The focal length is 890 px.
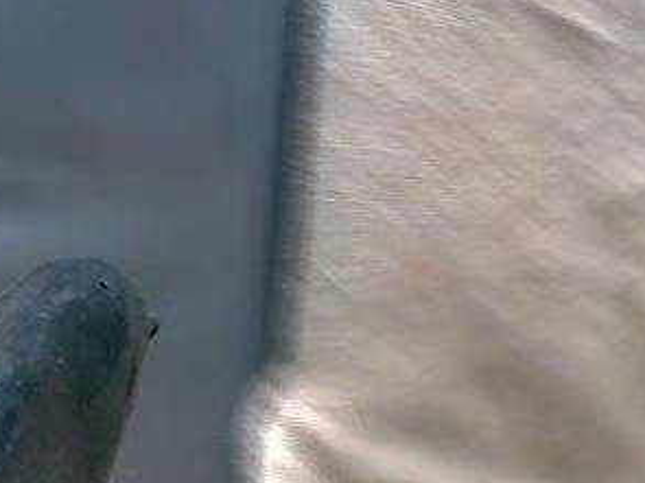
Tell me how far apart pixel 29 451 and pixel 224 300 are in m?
0.25

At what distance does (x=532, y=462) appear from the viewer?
446mm

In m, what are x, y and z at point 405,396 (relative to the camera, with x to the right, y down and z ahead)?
(0.034, 0.064, 0.364)

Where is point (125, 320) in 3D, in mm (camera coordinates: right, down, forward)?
(-21, 8, 96)

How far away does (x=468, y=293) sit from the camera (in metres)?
0.39

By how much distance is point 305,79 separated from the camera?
12.35 inches

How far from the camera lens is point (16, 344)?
0.07 metres

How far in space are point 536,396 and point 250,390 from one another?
0.593 feet

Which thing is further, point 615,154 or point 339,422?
point 615,154

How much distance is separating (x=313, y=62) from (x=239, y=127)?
0.04 meters

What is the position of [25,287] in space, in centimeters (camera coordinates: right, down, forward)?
(-3.0, 0.5, 9.0)

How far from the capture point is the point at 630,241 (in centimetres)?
49.8

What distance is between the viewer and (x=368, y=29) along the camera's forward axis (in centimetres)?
32.6

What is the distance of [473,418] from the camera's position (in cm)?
40.1

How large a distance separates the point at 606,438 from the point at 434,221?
0.22 metres

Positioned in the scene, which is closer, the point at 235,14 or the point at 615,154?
the point at 235,14

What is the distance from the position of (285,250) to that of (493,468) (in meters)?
0.18

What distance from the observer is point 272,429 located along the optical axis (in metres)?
0.32

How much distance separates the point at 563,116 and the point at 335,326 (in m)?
0.17

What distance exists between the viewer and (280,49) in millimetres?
292
